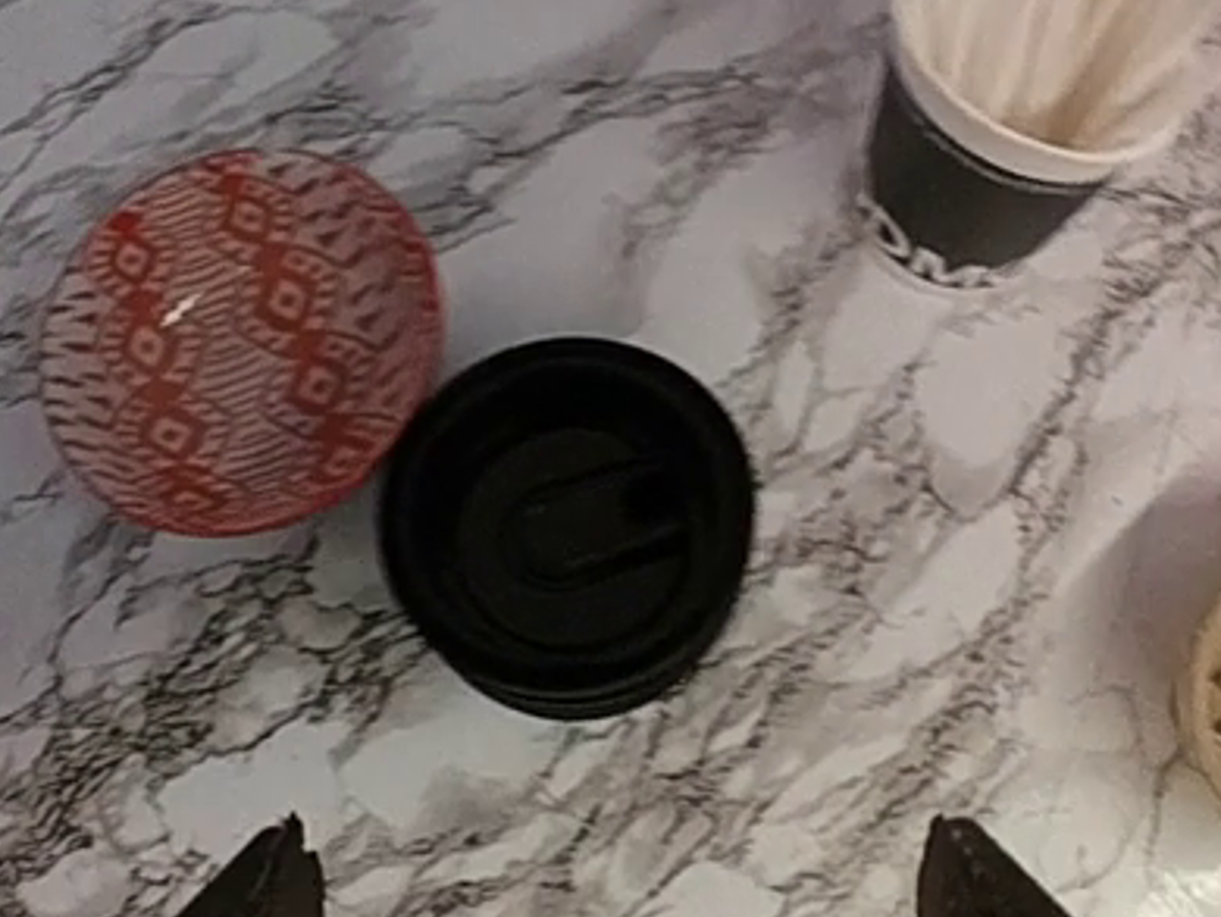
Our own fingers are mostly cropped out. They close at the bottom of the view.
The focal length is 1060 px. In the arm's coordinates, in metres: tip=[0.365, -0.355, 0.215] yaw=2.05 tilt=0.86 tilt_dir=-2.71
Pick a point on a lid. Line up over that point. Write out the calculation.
Lid: at (571, 492)
Going straight down, the gripper lands at: (584, 819)
Gap right in the picture ~ -0.004 m
Gap up in the picture ~ 0.083 m
Picture right, in the arm's axes = (cos(yaw), sin(yaw)) = (cos(2.05), sin(2.05)) = (-0.461, 0.887)
Picture up, in the arm's axes = (-sin(yaw), cos(yaw)) = (-0.887, -0.461)
Move = gap right * picture right + gap up * picture up = -0.004 * (-0.461, 0.887) + 0.083 * (-0.887, -0.461) = (-0.072, -0.042) m
New position = tip + move = (0.365, -0.355) + (-0.072, -0.042) = (0.293, -0.397) m
Distance to move = sqrt((-0.072)**2 + (-0.042)**2) = 0.083 m
Lined up already (within 0.02 m)? 0.083 >= 0.02, so no
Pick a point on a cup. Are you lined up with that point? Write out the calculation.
Cup: at (968, 195)
Going straight down, the gripper lands at: (584, 819)
Gap right in the picture ~ 0.105 m
Gap up in the picture ~ 0.158 m
Picture right, in the arm's axes = (cos(yaw), sin(yaw)) = (cos(2.05), sin(2.05)) = (-0.461, 0.887)
Picture up, in the arm's axes = (-sin(yaw), cos(yaw)) = (-0.887, -0.461)
Move = gap right * picture right + gap up * picture up = 0.105 * (-0.461, 0.887) + 0.158 * (-0.887, -0.461) = (-0.189, 0.020) m
New position = tip + move = (0.365, -0.355) + (-0.189, 0.020) = (0.176, -0.335) m
Distance to move = sqrt((-0.189)**2 + 0.020**2) = 0.190 m
Lined up (within 0.02 m)? 0.190 >= 0.02, so no
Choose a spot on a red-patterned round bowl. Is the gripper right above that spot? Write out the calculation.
Red-patterned round bowl: at (245, 327)
Going straight down, the gripper lands at: (584, 819)
Gap right in the picture ~ -0.108 m
Gap up in the picture ~ 0.147 m
Picture right, in the arm's axes = (cos(yaw), sin(yaw)) = (cos(2.05), sin(2.05)) = (-0.461, 0.887)
Picture up, in the arm's axes = (-sin(yaw), cos(yaw)) = (-0.887, -0.461)
Move = gap right * picture right + gap up * picture up = -0.108 * (-0.461, 0.887) + 0.147 * (-0.887, -0.461) = (-0.081, -0.164) m
New position = tip + move = (0.365, -0.355) + (-0.081, -0.164) = (0.284, -0.519) m
Distance to move = sqrt((-0.081)**2 + (-0.164)**2) = 0.183 m
Lined up (within 0.02 m)? 0.183 >= 0.02, so no
